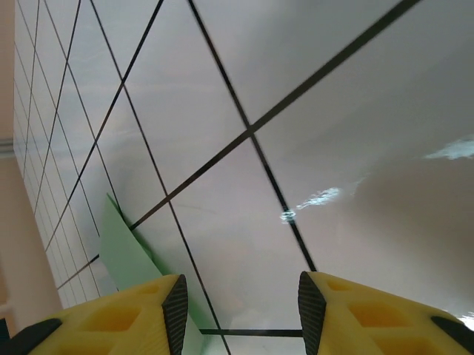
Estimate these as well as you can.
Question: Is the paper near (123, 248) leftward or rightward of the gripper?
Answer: left

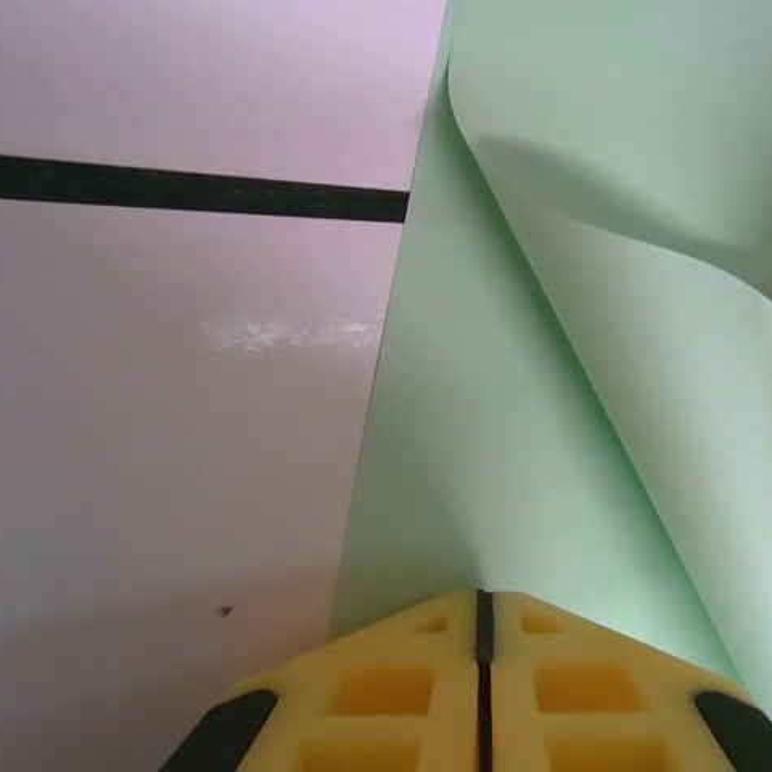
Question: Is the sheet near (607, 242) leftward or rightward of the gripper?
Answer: right

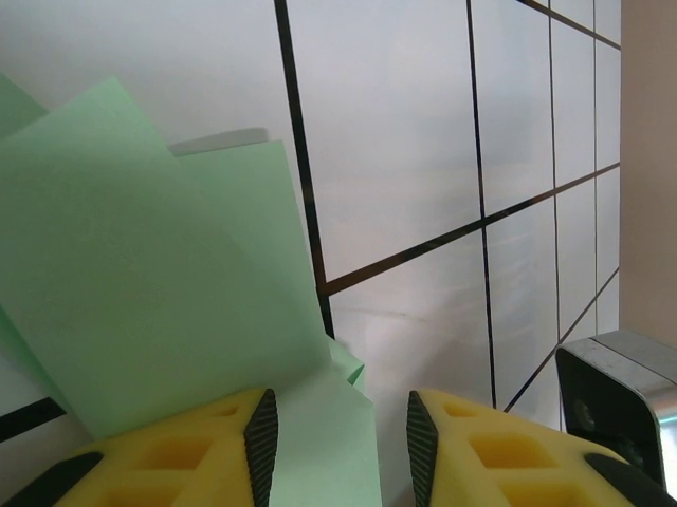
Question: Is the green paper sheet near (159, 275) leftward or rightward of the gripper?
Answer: left

